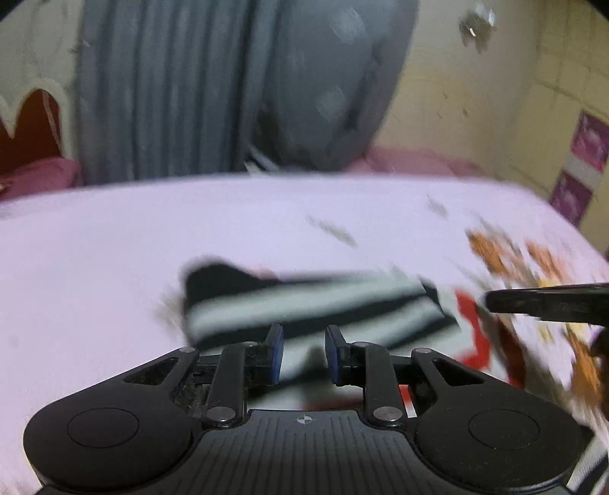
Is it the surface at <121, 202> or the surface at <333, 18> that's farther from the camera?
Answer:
Farther: the surface at <333, 18>
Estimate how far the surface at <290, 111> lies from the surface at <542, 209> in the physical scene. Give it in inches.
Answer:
Best guess: 41.6 inches.
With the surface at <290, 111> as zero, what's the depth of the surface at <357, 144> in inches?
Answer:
The gap is 7.3 inches.
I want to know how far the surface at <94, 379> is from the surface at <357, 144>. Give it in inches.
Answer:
My estimate is 55.4 inches.
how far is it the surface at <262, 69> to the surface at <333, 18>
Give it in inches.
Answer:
Close to 16.4 inches.
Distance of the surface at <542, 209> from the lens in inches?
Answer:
That's 24.7 inches.
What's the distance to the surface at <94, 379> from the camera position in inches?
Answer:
5.4 inches, roughly.
